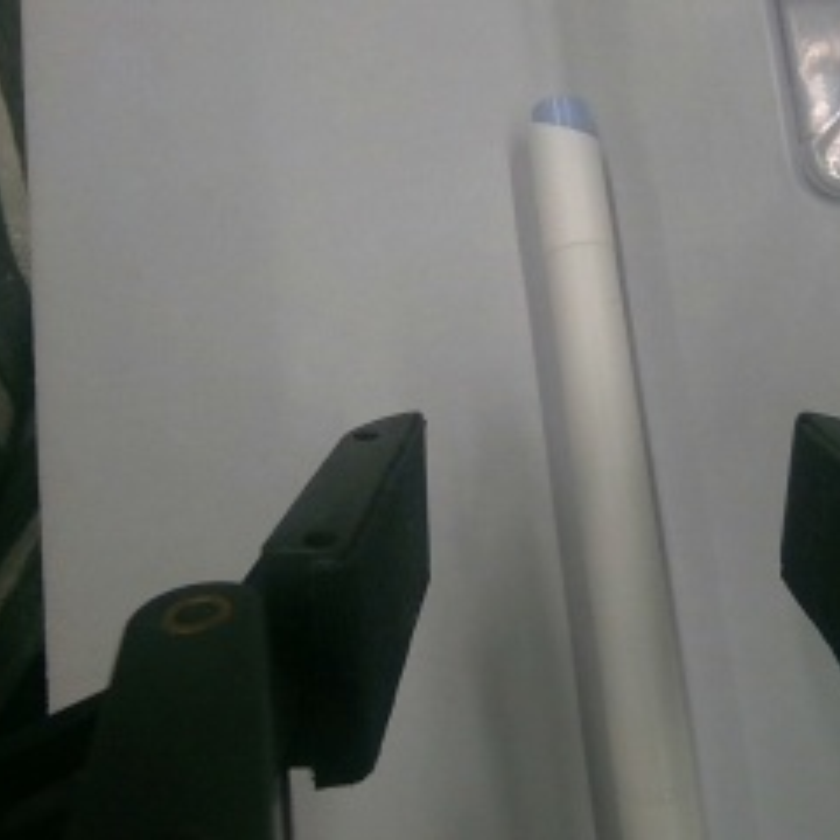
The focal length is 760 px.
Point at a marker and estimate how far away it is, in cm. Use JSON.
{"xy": [600, 474], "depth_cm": 13.0}
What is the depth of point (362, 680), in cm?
6.9
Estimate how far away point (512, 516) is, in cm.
13.8
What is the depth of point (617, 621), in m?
0.127
